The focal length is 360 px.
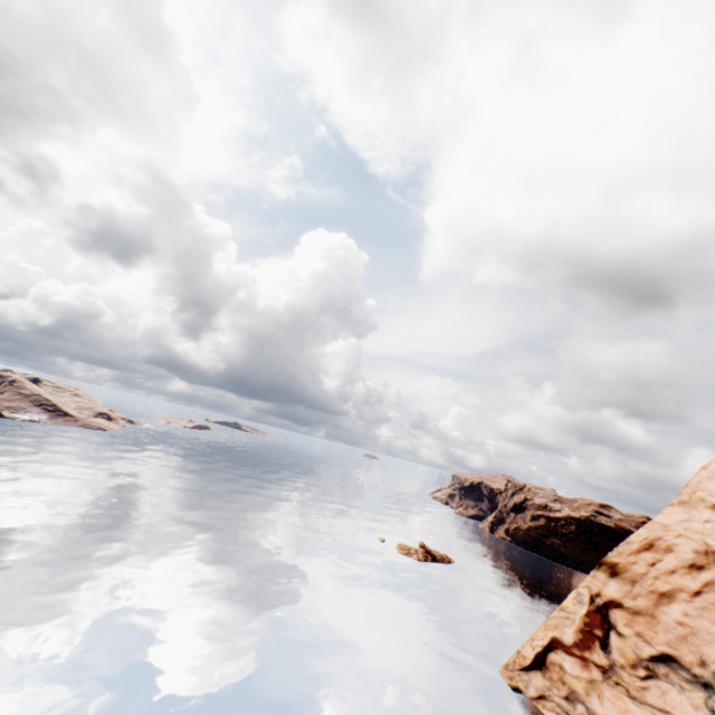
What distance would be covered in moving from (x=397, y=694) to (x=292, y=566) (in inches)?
829

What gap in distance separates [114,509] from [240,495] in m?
27.2

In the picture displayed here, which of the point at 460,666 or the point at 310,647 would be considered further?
the point at 460,666

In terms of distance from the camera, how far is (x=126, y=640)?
25.1m

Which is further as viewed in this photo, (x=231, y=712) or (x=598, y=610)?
(x=598, y=610)

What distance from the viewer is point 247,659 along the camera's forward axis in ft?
85.9

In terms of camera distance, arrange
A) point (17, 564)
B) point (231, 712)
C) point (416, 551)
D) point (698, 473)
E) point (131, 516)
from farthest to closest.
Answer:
1. point (416, 551)
2. point (131, 516)
3. point (698, 473)
4. point (17, 564)
5. point (231, 712)

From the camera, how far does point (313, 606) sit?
36125 millimetres

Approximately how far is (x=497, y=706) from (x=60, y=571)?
38091 millimetres

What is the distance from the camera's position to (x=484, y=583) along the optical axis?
55.5 meters

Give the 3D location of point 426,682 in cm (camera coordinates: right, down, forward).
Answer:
(549, 2594, 2858)

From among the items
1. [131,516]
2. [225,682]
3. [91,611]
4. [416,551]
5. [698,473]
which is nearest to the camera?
[225,682]

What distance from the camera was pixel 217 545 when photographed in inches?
1780

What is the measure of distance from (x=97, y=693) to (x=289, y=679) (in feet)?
38.4

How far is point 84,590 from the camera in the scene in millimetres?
29625

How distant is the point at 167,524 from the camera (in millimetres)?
48156

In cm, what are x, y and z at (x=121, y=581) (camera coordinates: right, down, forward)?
(-2127, 2017, 3219)

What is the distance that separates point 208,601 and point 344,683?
46.3 ft

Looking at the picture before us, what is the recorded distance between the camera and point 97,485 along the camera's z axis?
5741cm

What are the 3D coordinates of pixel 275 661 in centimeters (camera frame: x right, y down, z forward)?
(-612, 2270, 2666)

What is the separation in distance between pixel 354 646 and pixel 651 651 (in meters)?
26.0

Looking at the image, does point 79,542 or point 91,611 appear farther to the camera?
point 79,542

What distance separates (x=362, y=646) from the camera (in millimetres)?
31281
